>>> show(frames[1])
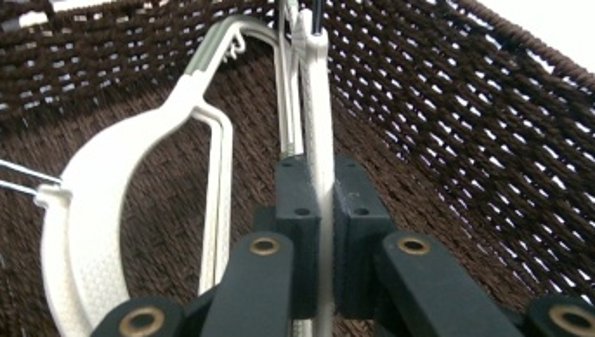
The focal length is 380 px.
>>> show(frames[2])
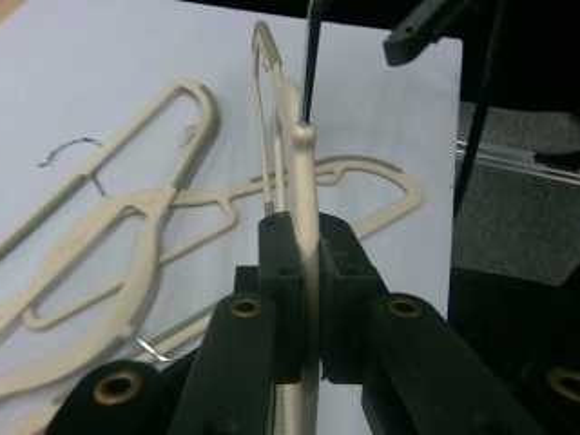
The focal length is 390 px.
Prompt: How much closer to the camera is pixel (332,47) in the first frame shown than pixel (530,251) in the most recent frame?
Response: 660 millimeters

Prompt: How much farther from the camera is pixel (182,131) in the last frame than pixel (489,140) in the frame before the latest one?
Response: 122 millimeters

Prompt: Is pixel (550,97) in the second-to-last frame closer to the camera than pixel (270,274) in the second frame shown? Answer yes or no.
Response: no

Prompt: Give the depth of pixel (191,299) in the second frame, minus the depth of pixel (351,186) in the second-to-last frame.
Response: 163 millimeters

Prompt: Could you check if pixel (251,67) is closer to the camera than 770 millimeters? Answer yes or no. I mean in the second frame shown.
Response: yes

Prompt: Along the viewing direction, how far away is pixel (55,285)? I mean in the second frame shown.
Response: 254 millimeters

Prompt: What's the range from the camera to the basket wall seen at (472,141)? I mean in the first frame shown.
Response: 226 millimeters

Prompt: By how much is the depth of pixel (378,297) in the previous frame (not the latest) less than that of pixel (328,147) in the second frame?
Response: 254 millimeters

